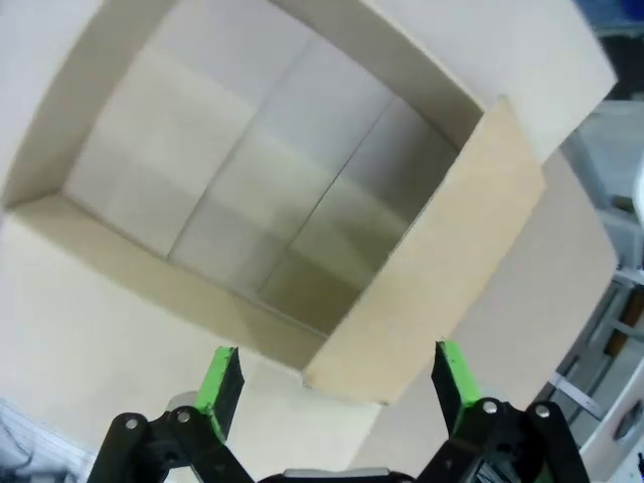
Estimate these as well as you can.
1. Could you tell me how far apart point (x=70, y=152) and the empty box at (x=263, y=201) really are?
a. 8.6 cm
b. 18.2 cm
b
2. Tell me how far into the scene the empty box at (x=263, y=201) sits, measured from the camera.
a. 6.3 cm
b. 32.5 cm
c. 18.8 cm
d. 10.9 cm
b
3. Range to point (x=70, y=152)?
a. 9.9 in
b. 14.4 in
a
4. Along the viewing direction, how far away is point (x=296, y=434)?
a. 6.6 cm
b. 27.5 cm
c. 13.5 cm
b
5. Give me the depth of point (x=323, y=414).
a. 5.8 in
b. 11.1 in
b
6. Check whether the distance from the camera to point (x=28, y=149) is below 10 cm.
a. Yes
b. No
b
